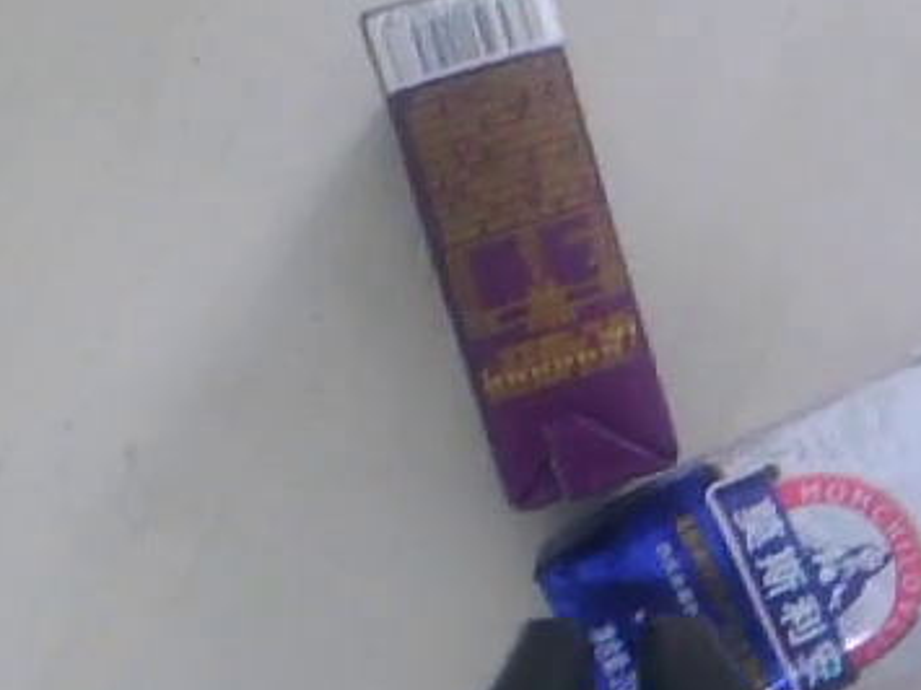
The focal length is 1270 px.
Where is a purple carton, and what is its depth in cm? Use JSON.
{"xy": [522, 250], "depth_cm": 21.2}
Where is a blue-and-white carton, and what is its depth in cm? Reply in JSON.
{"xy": [847, 548], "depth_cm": 22.0}
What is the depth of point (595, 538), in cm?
22.7
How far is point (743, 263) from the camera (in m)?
0.264
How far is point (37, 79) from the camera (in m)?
0.259
